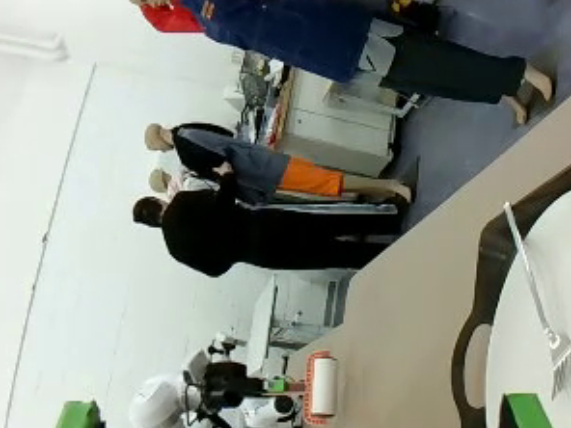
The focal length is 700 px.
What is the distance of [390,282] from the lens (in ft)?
3.624

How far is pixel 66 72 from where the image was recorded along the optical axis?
16.502 feet

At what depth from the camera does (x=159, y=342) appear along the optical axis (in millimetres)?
4739

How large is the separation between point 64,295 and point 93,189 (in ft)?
2.566

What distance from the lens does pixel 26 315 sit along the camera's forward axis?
14.718ft

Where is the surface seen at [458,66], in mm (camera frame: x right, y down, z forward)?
(531, -459, 2091)

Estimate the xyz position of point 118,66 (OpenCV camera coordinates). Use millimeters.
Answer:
(-1264, -1114, 5120)

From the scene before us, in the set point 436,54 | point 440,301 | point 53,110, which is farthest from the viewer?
point 53,110

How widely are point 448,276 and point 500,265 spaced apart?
7.97 inches

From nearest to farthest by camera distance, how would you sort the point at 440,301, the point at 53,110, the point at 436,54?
the point at 440,301
the point at 436,54
the point at 53,110

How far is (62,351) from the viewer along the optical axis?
4.514m

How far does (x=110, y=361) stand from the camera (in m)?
4.605

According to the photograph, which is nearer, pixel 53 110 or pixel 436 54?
pixel 436 54

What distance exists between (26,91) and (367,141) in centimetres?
257.7

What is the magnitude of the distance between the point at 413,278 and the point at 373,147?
3113 mm

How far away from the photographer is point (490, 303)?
0.676 m

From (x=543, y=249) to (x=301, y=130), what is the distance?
11.160 feet

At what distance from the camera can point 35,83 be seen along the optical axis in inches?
193.89

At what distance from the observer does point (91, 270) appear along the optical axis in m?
4.702

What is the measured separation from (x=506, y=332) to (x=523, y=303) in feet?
0.118

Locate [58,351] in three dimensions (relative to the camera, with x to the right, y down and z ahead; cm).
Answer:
(-153.4, 92.2, 450.3)
